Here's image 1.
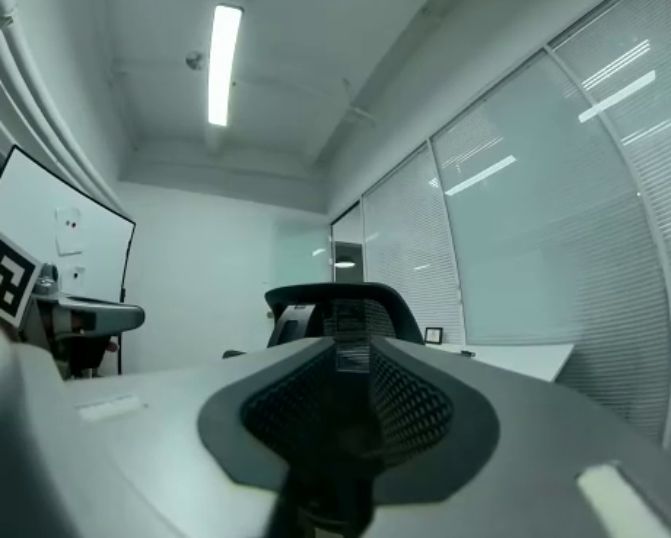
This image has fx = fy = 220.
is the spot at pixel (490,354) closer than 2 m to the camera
Yep
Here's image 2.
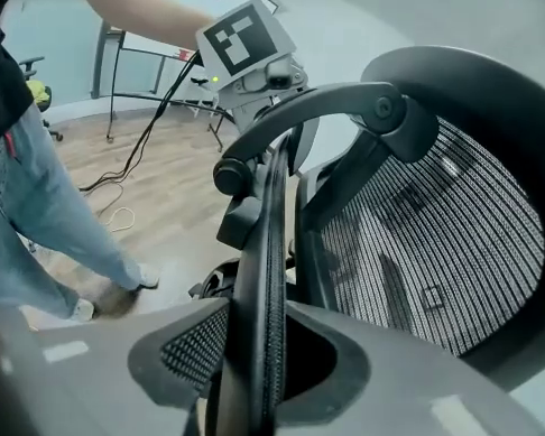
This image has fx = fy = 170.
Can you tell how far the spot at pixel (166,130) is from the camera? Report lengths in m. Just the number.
1.72
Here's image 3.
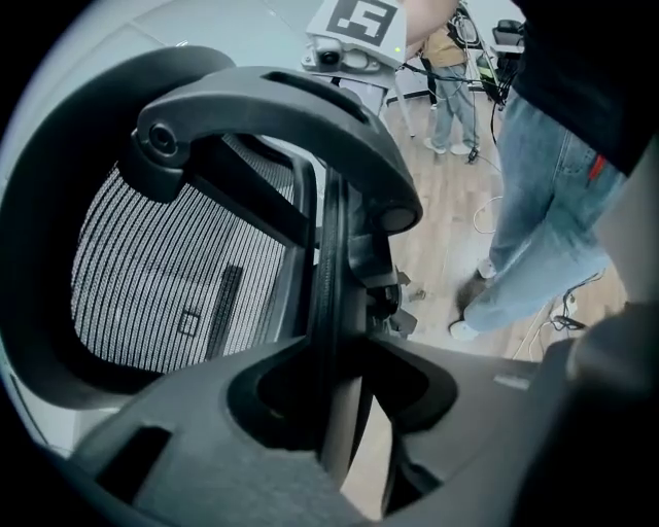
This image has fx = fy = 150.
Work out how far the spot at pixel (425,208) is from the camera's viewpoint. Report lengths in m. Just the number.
1.04
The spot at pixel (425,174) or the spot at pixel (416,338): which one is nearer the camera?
spot at pixel (416,338)
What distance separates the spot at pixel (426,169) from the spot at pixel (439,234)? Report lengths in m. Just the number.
0.69
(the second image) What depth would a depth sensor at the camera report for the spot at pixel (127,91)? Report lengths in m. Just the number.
1.55
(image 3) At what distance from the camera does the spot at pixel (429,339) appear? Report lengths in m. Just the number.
0.77
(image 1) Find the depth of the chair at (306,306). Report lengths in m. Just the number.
0.32
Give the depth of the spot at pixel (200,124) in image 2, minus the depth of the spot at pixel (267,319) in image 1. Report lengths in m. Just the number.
-0.51
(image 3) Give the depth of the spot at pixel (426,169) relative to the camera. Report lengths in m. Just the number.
1.14
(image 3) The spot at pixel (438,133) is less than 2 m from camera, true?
Yep
